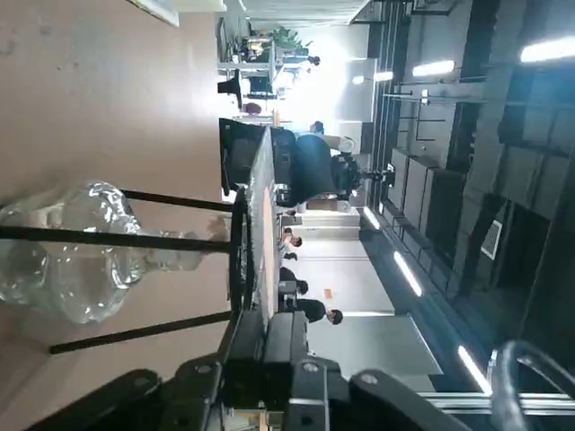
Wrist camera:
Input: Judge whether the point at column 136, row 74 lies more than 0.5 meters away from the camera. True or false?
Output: false
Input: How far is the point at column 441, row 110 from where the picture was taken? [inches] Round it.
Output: approx. 202 inches
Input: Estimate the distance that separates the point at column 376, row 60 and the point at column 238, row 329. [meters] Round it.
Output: approx. 6.76 meters
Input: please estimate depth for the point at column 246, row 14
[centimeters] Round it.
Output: approx. 636 centimeters
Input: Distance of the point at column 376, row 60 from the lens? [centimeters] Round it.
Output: approx. 607 centimeters
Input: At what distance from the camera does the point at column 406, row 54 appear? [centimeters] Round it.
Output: approx. 589 centimeters
